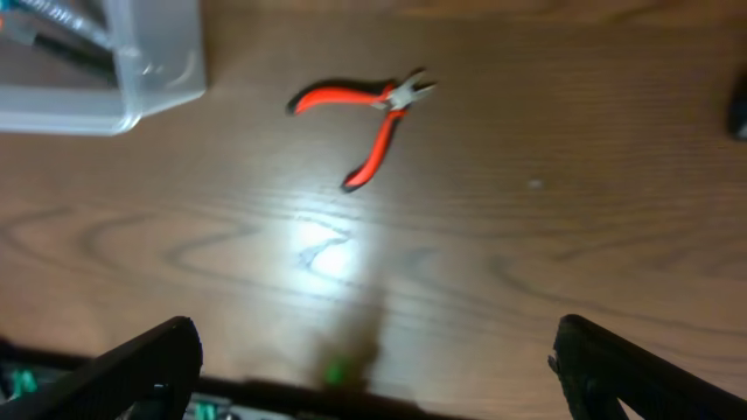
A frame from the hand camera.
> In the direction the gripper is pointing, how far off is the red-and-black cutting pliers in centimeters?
22.0
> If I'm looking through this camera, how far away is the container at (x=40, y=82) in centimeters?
32.7
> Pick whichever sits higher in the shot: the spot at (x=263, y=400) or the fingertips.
the fingertips
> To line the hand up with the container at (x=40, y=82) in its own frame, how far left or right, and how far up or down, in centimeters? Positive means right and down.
(-29.0, -3.5)
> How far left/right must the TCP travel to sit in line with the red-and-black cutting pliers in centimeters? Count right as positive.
+1.2
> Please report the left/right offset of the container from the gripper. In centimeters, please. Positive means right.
-29.0
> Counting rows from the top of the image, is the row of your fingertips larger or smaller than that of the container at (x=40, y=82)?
larger
